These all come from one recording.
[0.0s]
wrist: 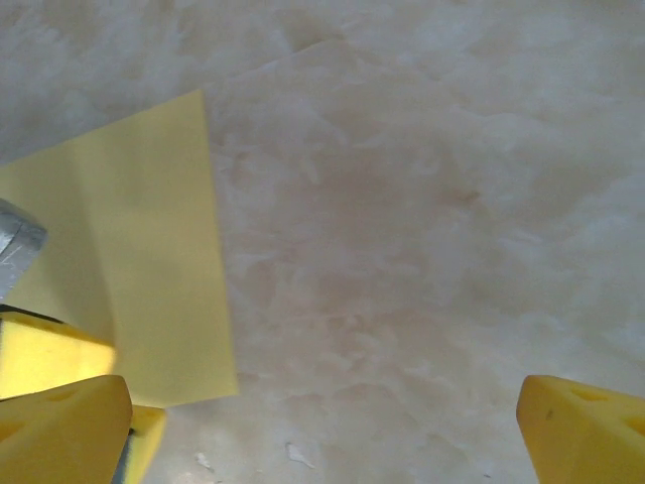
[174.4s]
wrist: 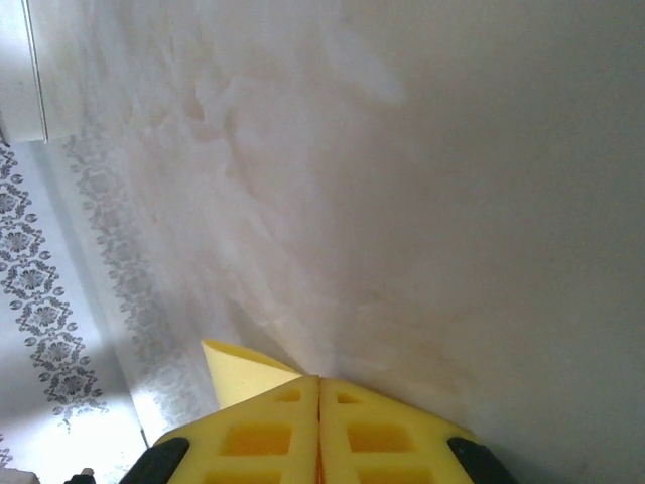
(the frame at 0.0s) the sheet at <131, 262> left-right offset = left 5 inches
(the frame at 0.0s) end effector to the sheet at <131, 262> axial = 6 inches
